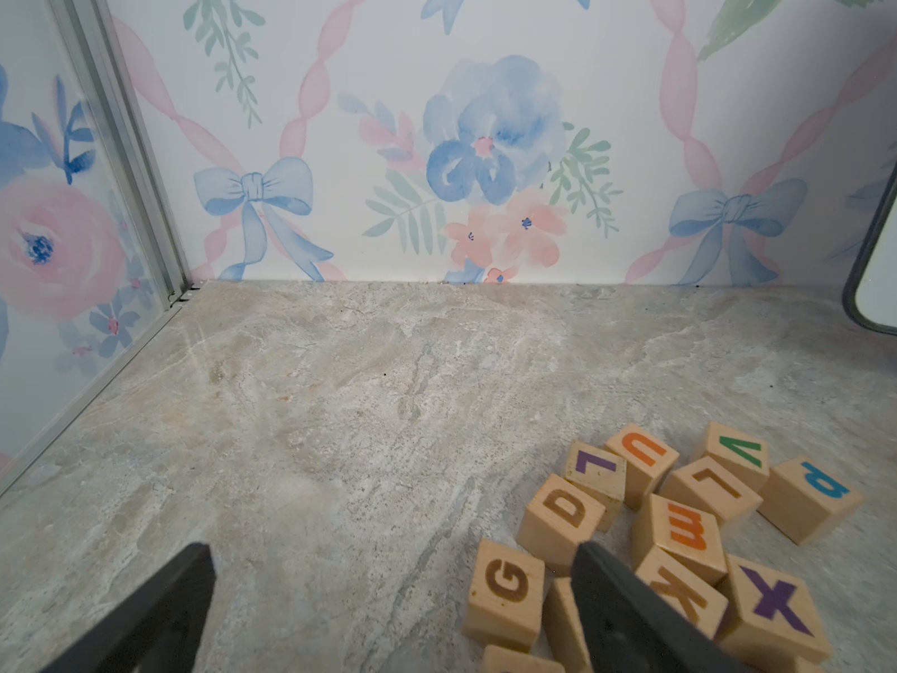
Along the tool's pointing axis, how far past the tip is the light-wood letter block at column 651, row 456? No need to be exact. Approximately 10 cm.
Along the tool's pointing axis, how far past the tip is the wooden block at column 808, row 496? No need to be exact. Approximately 8 cm.
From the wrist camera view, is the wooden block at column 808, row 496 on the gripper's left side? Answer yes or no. No
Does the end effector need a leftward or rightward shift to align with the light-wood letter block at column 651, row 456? Hmm, right.
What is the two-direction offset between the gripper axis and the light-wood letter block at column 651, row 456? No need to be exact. It's 15 cm right and 7 cm down in the gripper's frame.
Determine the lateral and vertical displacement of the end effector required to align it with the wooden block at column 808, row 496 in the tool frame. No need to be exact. The sideways and vertical offset from the gripper's axis to the wooden block at column 808, row 496 is 22 cm right and 7 cm down.
